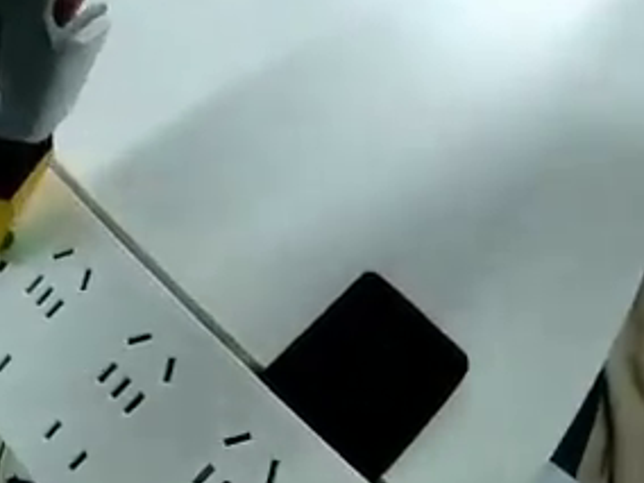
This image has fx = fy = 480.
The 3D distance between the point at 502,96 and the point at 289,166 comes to 13 cm.
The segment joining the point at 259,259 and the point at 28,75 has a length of 10 cm.
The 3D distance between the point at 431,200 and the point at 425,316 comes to 5 cm.
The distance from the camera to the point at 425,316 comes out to 16 cm.
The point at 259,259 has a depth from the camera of 17 cm.
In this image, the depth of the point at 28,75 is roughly 8 cm.
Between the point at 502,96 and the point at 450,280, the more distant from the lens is the point at 502,96.
